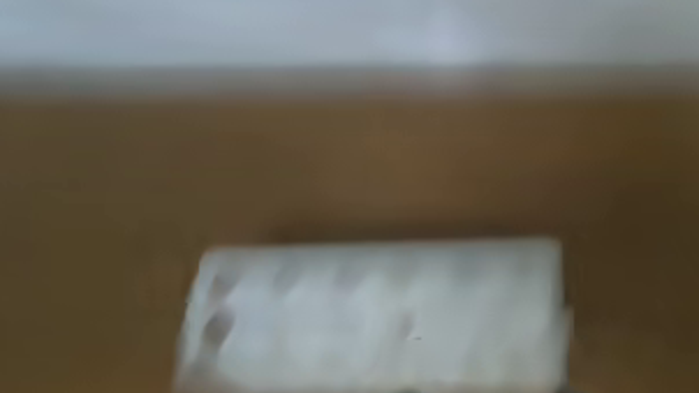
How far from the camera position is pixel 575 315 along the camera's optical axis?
402mm

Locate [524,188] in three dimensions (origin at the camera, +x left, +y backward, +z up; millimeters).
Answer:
(-103, -437, 5)

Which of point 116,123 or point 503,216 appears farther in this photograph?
point 116,123

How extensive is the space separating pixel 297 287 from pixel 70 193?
0.606ft

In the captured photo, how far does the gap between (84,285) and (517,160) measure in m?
0.268

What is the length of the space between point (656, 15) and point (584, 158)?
11.0cm

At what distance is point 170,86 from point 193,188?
3.07 inches

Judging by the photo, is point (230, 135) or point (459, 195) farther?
point (230, 135)

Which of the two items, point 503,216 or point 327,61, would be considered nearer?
point 503,216

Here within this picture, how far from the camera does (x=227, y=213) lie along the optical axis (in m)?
0.480

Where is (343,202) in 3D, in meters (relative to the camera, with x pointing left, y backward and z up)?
(0.001, -0.463, -0.004)

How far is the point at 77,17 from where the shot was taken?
0.551m

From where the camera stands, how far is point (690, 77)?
43.8 cm

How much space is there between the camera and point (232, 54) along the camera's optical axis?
52.5cm

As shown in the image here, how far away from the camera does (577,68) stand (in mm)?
459

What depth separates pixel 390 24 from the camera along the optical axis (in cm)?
49.7

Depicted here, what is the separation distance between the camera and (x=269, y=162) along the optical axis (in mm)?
487

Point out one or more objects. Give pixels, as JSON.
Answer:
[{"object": "rack", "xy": [373, 322]}]
